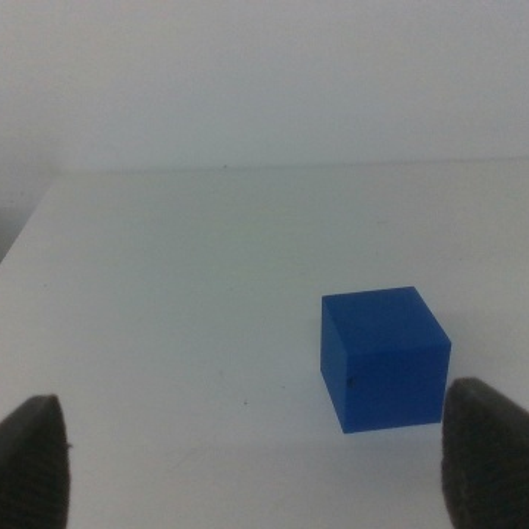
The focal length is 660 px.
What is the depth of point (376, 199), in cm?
57.1
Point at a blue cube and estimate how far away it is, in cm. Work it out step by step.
Position in the image: (387, 343)
Opposite edges: (378, 291), (393, 426)
Span in pixels = √((393 − 378)² + (426 − 291)²) = 136 px
Physical span ≈ 6.8 cm
Depth = focal length × physical span / span in pixels = 660 × 6.8 / 136 = 33.0 cm
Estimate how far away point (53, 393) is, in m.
0.37
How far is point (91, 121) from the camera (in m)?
0.63
